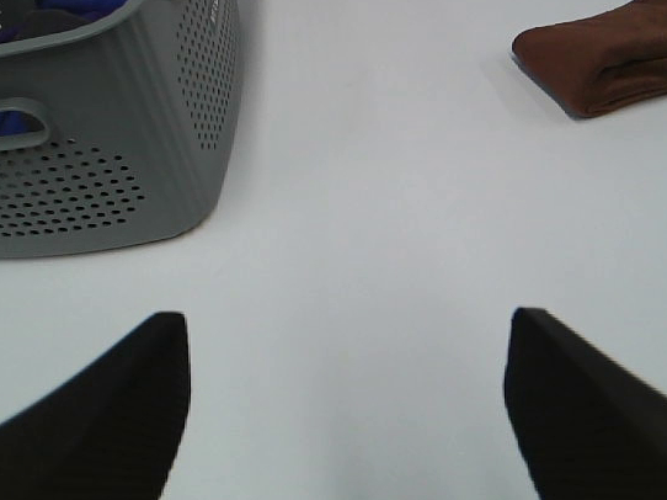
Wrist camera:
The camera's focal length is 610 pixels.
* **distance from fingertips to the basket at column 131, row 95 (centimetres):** 28
